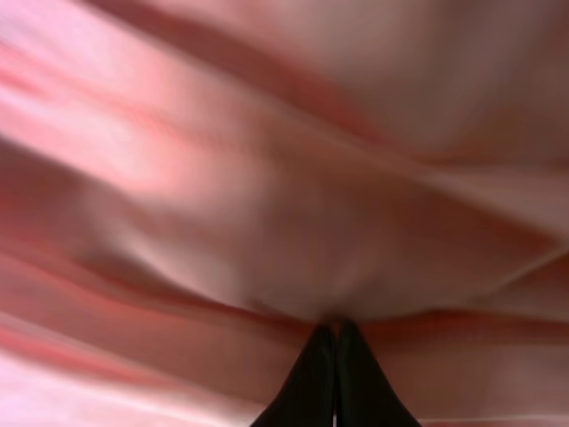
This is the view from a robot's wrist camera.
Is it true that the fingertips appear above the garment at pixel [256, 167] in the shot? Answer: No.
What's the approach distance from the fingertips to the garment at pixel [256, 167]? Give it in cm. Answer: About 1.1 centimetres, forward only.
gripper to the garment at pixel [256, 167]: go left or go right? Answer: Left, no doubt.
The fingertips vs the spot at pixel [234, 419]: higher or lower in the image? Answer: The fingertips are higher in the image.
